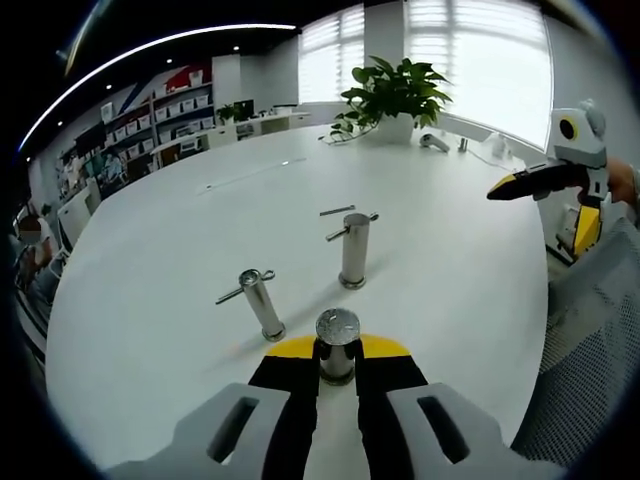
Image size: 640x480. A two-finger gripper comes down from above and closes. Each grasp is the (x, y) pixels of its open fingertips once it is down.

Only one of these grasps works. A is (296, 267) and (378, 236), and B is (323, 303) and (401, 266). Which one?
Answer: A

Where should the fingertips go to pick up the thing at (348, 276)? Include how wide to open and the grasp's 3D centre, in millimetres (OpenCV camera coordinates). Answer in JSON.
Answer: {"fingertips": [[296, 264], [390, 246]], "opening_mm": 79, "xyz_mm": [10, 9, 167]}

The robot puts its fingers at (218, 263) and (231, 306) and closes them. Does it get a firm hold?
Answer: No

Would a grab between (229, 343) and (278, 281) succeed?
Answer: Yes

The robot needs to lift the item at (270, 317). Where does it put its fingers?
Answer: [[203, 328], [312, 293]]

